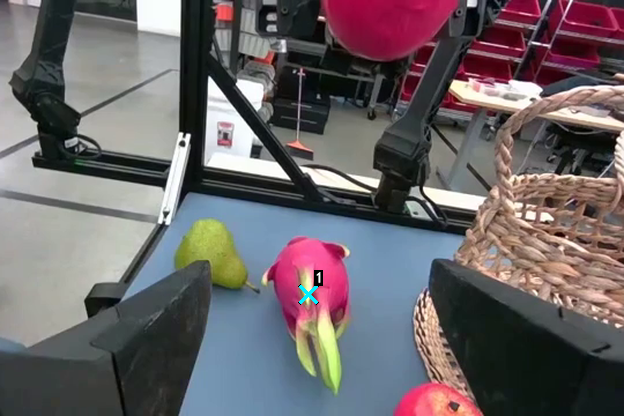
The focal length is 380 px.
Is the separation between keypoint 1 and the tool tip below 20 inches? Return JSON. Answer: {"result": true}
